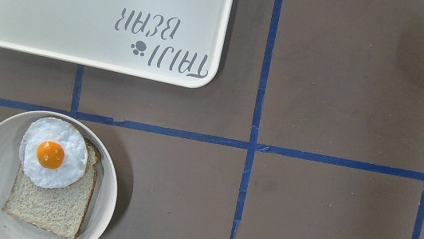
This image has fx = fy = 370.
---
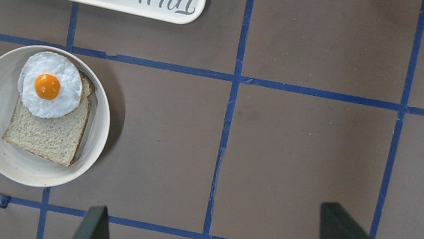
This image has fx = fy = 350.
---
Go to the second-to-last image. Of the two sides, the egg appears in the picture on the left.
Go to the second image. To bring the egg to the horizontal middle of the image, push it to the right.
